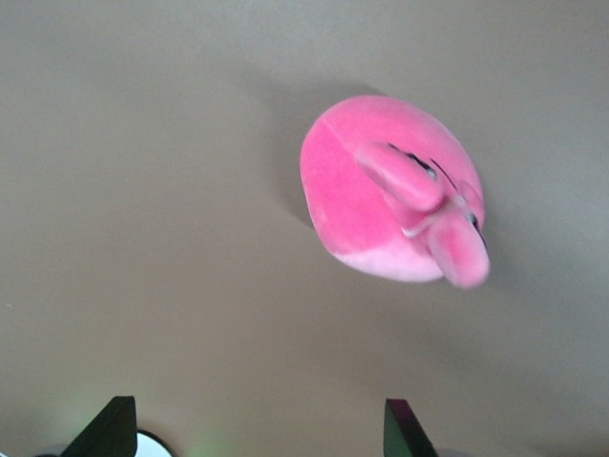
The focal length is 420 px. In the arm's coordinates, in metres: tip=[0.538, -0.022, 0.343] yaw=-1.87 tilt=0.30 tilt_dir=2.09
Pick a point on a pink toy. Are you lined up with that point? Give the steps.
Pink toy: pixel (394, 189)
Going straight down, the gripper lands at: (337, 231)
Error right in the image ≈ 0.052 m
Error up in the image ≈ 0.073 m
Image right, in the arm's axes = (cos(yaw), sin(yaw)) = (cos(-1.87), sin(-1.87)) = (-0.295, -0.956)
Image up, in the arm's axes = (-sin(yaw), cos(yaw)) = (0.956, -0.295)
Move = error right × image right + error up × image up = 0.052 × (-0.295, -0.956) + 0.073 × (0.956, -0.295) = (0.054, -0.071) m
Target = tip + move = (0.538, -0.022) + (0.054, -0.071) = (0.592, -0.093) m
Distance to move = √(0.054² + (-0.071)²) = 0.089 m
Lined up (within 0.02 m)? 0.089 ≥ 0.02, so no
